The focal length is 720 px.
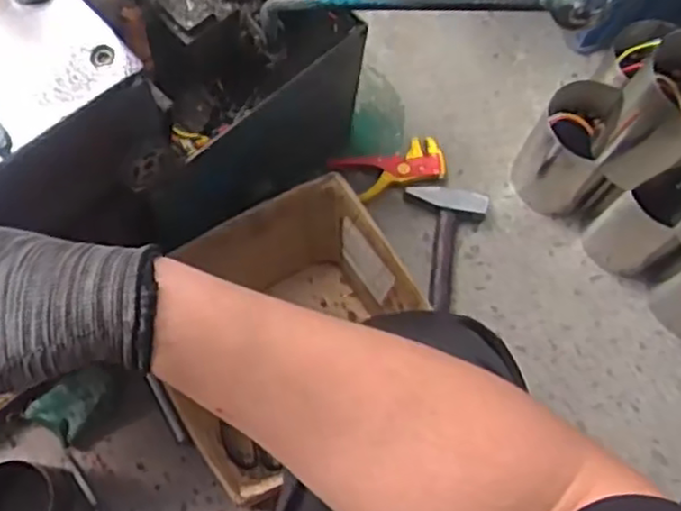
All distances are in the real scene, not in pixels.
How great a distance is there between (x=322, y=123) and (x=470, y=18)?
0.439m

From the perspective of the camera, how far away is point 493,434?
35.1cm

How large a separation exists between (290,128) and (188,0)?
0.205 m

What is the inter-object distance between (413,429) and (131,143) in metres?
0.401

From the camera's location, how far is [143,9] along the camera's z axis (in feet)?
2.348

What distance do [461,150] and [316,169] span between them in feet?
0.782

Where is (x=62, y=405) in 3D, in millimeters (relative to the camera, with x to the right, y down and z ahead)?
(-351, 189, 895)

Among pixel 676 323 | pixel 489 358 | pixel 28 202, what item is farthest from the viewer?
pixel 676 323

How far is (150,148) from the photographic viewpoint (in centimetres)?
65.9

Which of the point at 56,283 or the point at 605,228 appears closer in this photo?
the point at 56,283

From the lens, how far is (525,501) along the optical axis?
1.128 feet

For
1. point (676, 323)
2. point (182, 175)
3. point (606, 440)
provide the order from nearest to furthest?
point (182, 175), point (606, 440), point (676, 323)

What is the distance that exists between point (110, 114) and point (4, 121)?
0.081 m

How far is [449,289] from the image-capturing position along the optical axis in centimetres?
101.3

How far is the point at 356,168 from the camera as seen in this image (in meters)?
1.067

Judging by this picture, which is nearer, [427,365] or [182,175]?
[427,365]

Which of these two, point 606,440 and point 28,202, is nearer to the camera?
point 28,202

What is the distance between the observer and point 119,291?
32.3cm

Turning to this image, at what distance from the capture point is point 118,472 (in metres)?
0.895

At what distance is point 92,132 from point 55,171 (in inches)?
1.73

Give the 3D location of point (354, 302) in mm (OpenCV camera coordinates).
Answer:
(18, 63, 981)

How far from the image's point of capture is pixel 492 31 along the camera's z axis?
1.203 m

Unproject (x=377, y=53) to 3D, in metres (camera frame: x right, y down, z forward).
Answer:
(0.059, -0.320, 1.139)
